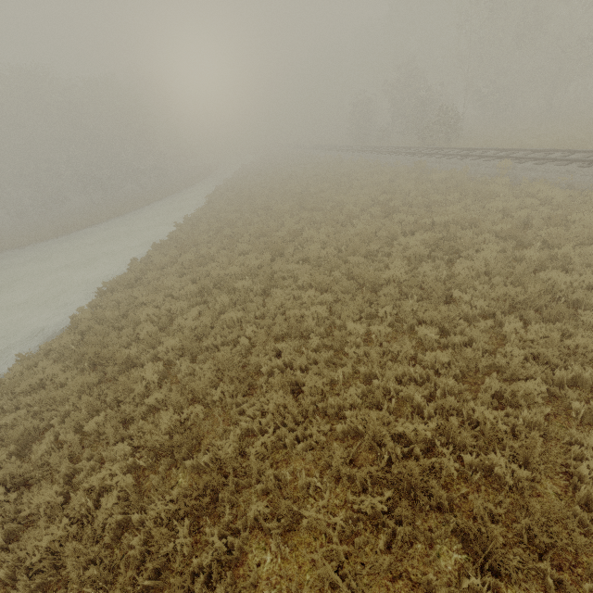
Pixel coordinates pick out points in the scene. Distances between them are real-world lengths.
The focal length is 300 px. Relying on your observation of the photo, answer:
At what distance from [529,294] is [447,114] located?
24585 millimetres

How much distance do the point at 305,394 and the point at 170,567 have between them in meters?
3.29

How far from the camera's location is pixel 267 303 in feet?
29.7

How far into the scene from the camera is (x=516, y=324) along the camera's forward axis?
5996 mm

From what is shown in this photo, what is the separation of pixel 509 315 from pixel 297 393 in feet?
16.2

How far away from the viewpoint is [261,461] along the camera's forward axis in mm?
4973

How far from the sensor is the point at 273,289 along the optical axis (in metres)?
10.2

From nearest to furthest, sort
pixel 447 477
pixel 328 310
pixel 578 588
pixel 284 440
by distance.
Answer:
pixel 578 588 → pixel 447 477 → pixel 284 440 → pixel 328 310

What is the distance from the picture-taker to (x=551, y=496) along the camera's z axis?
4.05 meters

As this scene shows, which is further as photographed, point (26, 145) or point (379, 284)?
point (26, 145)

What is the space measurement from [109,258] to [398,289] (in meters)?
19.6

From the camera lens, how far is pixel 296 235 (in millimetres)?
13875

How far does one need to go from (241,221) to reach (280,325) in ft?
36.6

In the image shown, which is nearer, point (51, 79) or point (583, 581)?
point (583, 581)

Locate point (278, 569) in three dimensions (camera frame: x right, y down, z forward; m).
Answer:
(-0.24, 3.68, 4.00)

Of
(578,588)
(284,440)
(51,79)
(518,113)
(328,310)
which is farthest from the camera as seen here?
(51,79)

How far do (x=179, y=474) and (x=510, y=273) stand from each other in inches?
359

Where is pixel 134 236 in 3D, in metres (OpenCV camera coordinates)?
(-13.12, -4.85, 24.06)

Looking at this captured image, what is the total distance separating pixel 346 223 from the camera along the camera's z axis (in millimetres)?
14523

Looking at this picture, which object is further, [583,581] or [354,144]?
[354,144]

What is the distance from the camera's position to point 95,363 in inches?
350
